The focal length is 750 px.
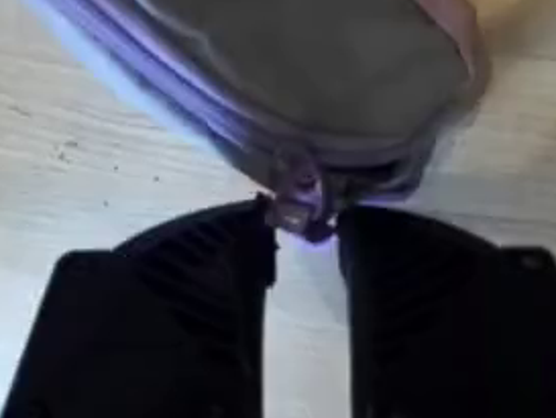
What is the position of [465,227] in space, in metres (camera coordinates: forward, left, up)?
(0.257, -0.065, -0.006)

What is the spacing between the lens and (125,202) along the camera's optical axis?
29.9 cm

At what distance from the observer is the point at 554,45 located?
0.783 feet

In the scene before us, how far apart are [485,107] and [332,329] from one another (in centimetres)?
9.8

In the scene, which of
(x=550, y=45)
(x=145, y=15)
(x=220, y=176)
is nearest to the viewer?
(x=145, y=15)

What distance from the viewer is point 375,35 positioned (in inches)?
8.63

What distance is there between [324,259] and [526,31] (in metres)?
0.106

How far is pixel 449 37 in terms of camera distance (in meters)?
0.233

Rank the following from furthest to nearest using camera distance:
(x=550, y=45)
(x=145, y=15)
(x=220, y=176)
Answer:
(x=220, y=176)
(x=550, y=45)
(x=145, y=15)

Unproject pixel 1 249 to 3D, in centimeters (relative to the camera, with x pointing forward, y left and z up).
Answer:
(32.2, 11.7, -1.7)

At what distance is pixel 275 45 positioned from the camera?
202 mm

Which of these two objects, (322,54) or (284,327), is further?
(284,327)

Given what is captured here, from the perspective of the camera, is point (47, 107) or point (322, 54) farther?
point (47, 107)

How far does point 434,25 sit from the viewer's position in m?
0.232

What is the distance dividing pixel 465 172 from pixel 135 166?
0.127 metres

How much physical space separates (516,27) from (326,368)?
0.456 ft

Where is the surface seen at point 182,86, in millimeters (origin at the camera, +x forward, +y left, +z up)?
(193, 25, 32)

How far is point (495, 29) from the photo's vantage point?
244 mm

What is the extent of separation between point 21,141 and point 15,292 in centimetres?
6.4

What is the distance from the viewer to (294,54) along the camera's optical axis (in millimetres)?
203

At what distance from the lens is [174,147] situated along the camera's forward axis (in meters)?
0.289

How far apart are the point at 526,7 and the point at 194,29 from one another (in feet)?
0.378
